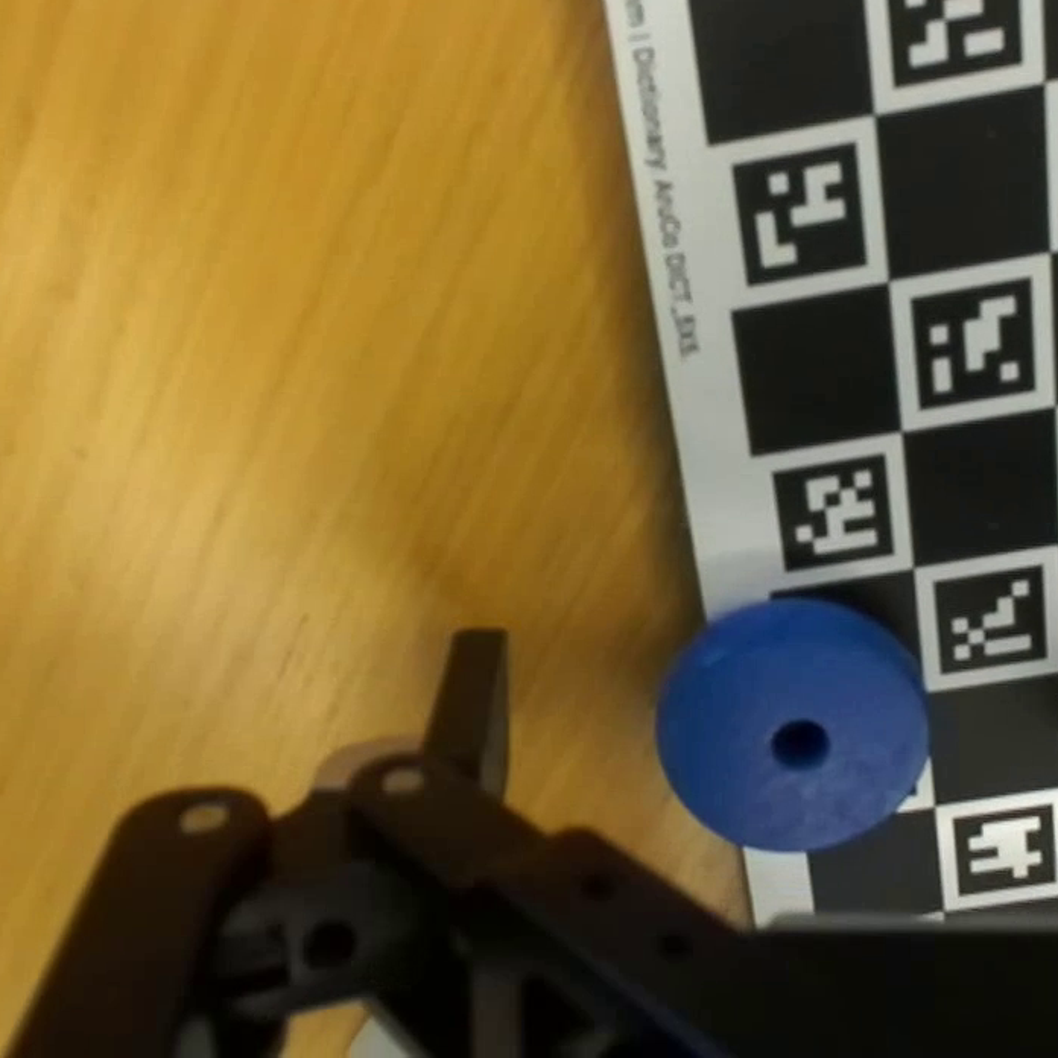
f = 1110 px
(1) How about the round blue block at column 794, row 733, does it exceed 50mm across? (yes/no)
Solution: No
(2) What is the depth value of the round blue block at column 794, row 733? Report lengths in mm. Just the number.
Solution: 161
